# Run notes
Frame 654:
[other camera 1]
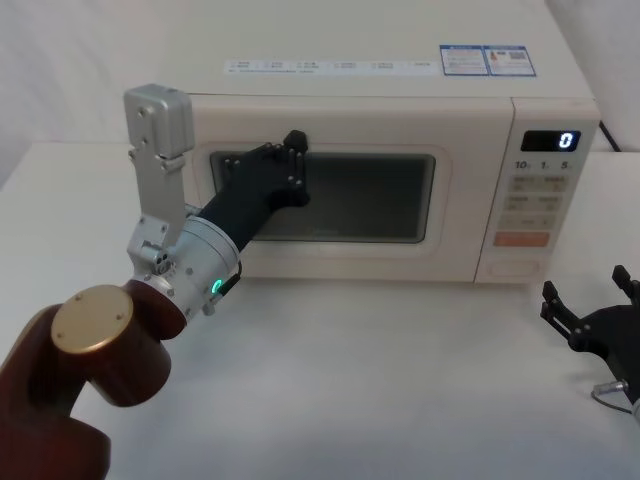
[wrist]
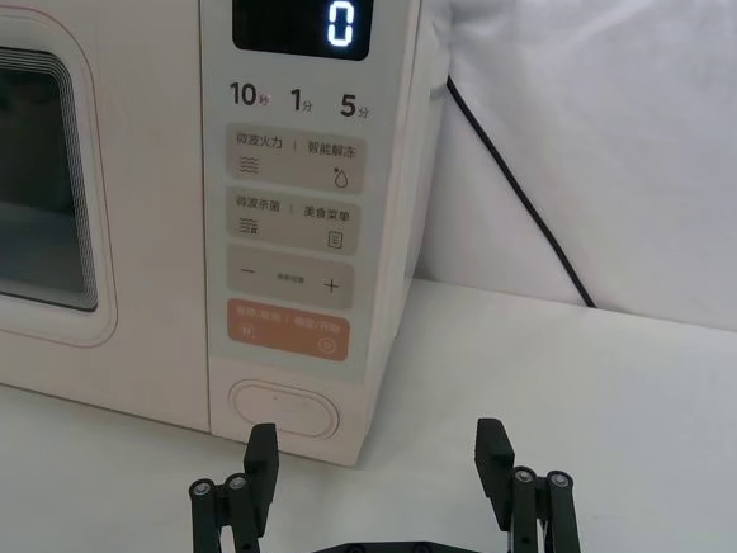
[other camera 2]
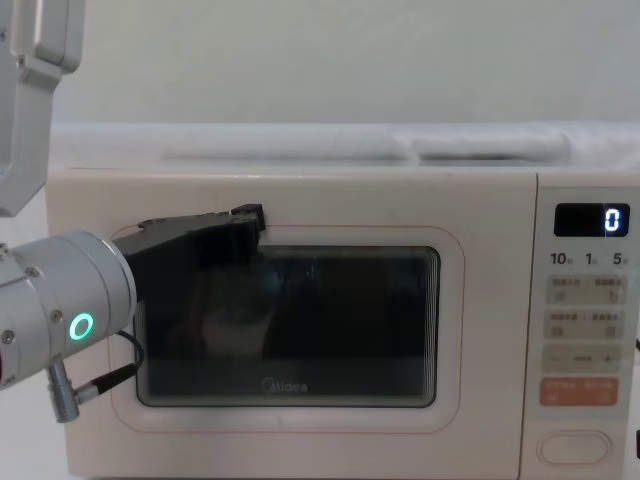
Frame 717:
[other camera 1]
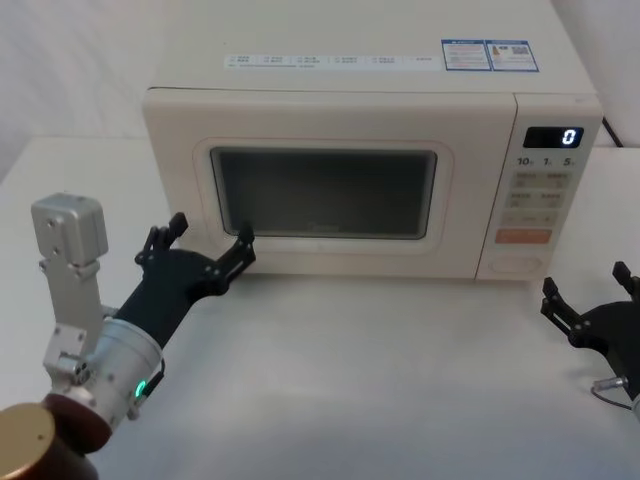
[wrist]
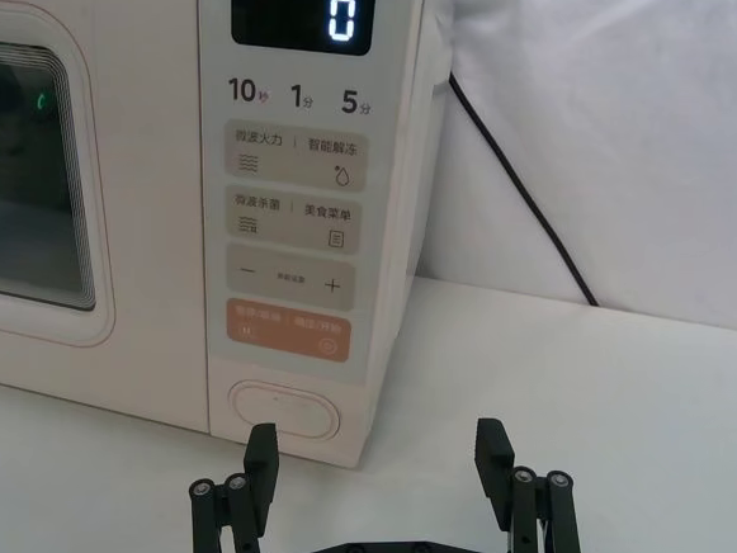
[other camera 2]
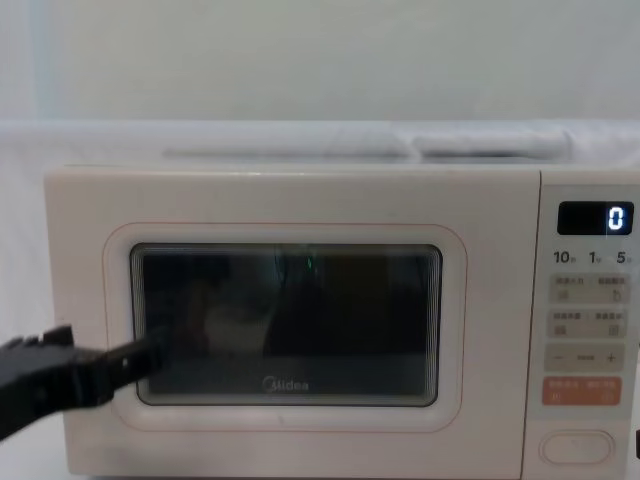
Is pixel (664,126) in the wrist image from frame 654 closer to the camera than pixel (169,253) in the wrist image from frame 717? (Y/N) N
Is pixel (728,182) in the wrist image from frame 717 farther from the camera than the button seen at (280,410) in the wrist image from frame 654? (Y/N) Y
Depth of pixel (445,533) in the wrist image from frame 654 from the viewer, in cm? 24.3 cm
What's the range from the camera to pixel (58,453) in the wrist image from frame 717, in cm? 25.6 cm
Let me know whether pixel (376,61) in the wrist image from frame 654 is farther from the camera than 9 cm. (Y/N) Y
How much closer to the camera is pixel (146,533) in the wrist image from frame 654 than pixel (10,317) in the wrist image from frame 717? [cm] 3.6 cm
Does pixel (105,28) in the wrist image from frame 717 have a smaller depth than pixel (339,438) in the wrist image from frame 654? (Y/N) Y
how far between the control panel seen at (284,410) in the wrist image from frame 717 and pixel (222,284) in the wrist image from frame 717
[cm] 7.0 cm
